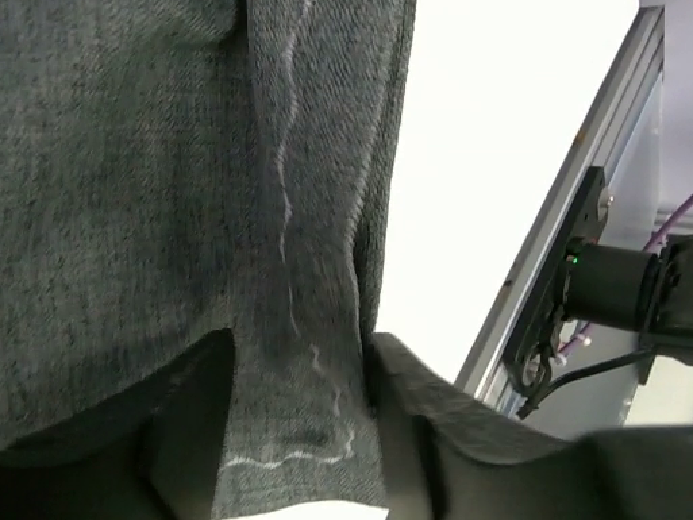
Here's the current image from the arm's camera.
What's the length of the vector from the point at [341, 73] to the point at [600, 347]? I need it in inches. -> Straight line: 19.7 in.
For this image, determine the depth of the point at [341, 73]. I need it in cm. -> I'd say 13.3 cm.
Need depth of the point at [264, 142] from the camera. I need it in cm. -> 14.3 cm, roughly.
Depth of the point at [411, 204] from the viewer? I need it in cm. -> About 25.1 cm from the camera.
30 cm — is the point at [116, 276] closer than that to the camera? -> Yes
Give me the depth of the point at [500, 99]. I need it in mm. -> Its depth is about 305 mm.
